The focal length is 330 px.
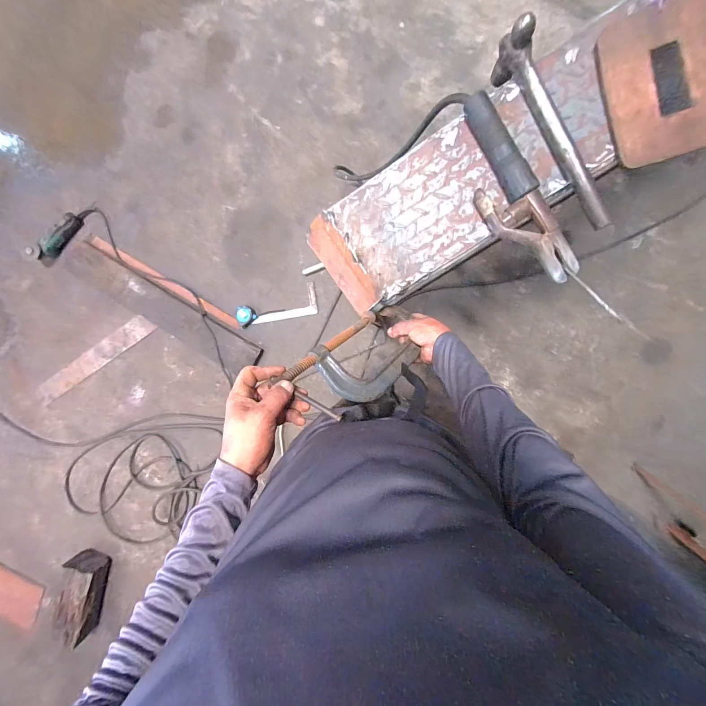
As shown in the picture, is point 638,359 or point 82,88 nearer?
point 638,359

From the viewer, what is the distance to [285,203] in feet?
4.471

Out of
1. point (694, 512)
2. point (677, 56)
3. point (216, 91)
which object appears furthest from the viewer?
point (216, 91)

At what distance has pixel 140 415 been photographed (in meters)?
1.598

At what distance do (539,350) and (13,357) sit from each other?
2.467 m

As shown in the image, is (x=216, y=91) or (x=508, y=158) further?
(x=216, y=91)

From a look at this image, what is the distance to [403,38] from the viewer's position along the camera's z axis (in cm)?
129.4

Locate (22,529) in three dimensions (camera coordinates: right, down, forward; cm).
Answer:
(-175.5, 93.9, 175.7)

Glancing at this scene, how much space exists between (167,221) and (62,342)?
2.625ft

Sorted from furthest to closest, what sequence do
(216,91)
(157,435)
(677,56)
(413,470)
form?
1. (157,435)
2. (216,91)
3. (677,56)
4. (413,470)

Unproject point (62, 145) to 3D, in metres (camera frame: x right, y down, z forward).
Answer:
(-1.276, -0.913, 1.456)

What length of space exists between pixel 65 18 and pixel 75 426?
174.4 cm

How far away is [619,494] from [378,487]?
1.583 meters

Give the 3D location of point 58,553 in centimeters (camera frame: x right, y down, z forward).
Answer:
(-153.3, 104.3, 172.2)

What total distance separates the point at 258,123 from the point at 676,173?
5.160ft

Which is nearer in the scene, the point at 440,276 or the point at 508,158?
the point at 508,158

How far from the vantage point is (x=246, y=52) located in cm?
133.9

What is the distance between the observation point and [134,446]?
1.580 meters

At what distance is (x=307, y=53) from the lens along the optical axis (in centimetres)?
132.6

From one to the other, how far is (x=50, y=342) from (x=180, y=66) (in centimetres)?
139.1

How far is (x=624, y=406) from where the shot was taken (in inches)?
49.47

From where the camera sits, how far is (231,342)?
145.4 centimetres

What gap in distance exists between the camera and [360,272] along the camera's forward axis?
1.887 ft
